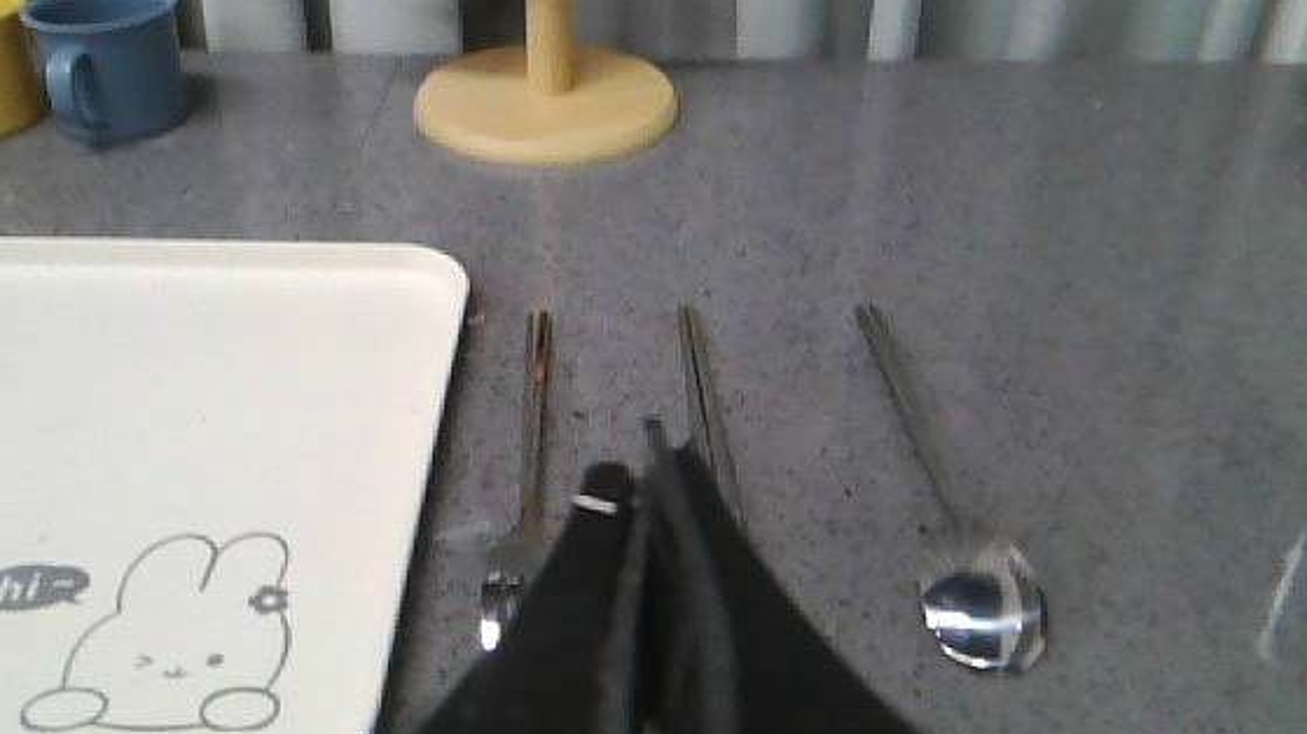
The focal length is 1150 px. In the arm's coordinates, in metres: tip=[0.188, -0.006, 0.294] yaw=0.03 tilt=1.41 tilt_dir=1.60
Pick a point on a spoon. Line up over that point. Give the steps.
Spoon: at (980, 597)
Going straight down, the gripper lands: below the picture
Error right in the picture ≈ 0.095 m
Error up in the picture ≈ 0.164 m
Picture right, in the arm's axes = (cos(yaw), sin(yaw)) = (cos(0.03), sin(0.03)) = (1.000, 0.030)
Picture up, in the arm's axes = (-sin(yaw), cos(yaw)) = (-0.030, 1.000)
Move = error right × picture right + error up × picture up = 0.095 × (1.000, 0.030) + 0.164 × (-0.030, 1.000) = (0.090, 0.167) m
Target = tip + move = (0.188, -0.006) + (0.090, 0.167) = (0.278, 0.161) m
Distance to move = √(0.090² + 0.167²) = 0.190 m
Lined up before moving (within 0.02 m)? 0.190 ≥ 0.02, so no
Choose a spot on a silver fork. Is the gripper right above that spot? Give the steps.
Silver fork: at (513, 557)
Going straight down, the gripper lands: below the picture
Error right in the picture ≈ -0.047 m
Error up in the picture ≈ 0.173 m
Picture right, in the arm's axes = (cos(yaw), sin(yaw)) = (cos(0.03), sin(0.03)) = (1.000, 0.030)
Picture up, in the arm's axes = (-sin(yaw), cos(yaw)) = (-0.030, 1.000)
Move = error right × picture right + error up × picture up = -0.047 × (1.000, 0.030) + 0.173 × (-0.030, 1.000) = (-0.052, 0.172) m
Target = tip + move = (0.188, -0.006) + (-0.052, 0.172) = (0.136, 0.166) m
Distance to move = √((-0.052)² + 0.172²) = 0.180 m
Lined up (within 0.02 m)? 0.180 ≥ 0.02, so no
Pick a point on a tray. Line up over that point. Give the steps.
Tray: at (160, 445)
Going straight down, the gripper lands: below the picture
Error right in the picture ≈ -0.173 m
Error up in the picture ≈ 0.227 m
Picture right, in the arm's axes = (cos(yaw), sin(yaw)) = (cos(0.03), sin(0.03)) = (1.000, 0.030)
Picture up, in the arm's axes = (-sin(yaw), cos(yaw)) = (-0.030, 1.000)
Move = error right × picture right + error up × picture up = -0.173 × (1.000, 0.030) + 0.227 × (-0.030, 1.000) = (-0.180, 0.222) m
Target = tip + move = (0.188, -0.006) + (-0.180, 0.222) = (0.008, 0.216) m
Distance to move = √((-0.180)² + 0.222²) = 0.286 m
Lined up before moving (within 0.02 m)? 0.286 ≥ 0.02, so no
